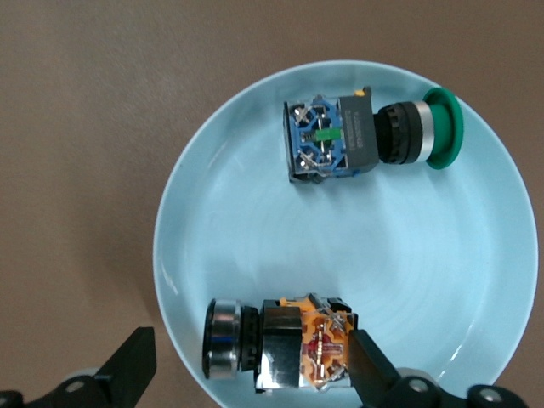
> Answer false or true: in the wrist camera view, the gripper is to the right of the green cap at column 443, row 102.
false
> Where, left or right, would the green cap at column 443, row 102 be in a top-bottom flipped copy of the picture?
right
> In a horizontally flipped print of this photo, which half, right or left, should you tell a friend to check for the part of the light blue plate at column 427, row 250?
left
